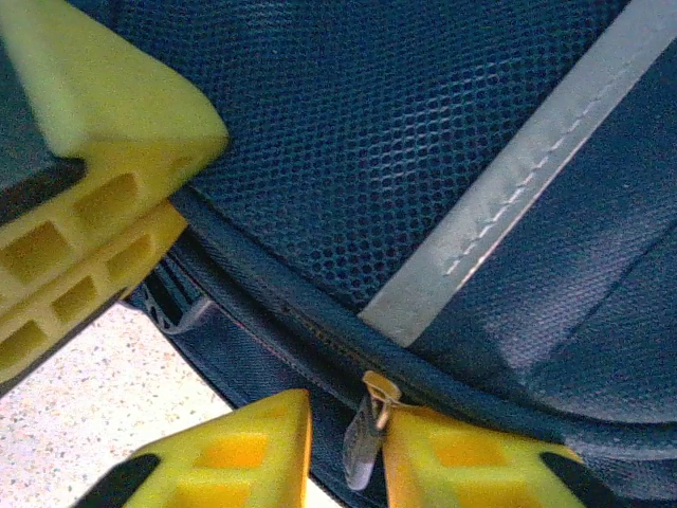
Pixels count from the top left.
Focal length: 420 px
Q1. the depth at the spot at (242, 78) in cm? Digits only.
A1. 8.0

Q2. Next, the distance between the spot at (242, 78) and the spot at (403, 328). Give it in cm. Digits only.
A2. 5.6

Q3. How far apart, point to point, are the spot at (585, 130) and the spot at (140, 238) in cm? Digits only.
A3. 8.2

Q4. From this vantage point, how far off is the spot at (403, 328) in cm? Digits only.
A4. 6.7

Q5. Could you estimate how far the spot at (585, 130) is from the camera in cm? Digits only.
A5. 7.2

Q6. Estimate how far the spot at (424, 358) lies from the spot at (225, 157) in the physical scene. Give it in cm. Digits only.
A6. 5.1

